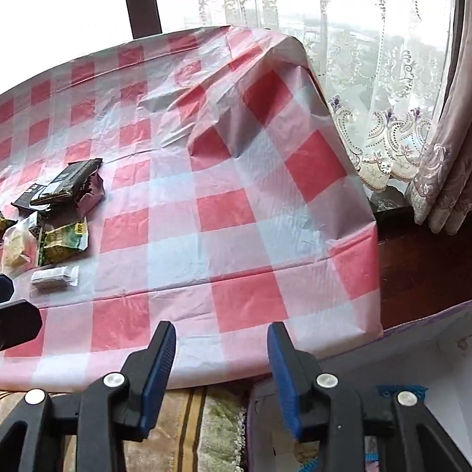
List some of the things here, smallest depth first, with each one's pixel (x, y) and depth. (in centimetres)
- white wrapped snack: [62, 277]; 25.0 cm
- green snack packet: [57, 245]; 26.6 cm
- blue snack packet: [385, 391]; 27.4 cm
- clear snack packet: [20, 247]; 27.7 cm
- black snack packet: [72, 183]; 31.1 cm

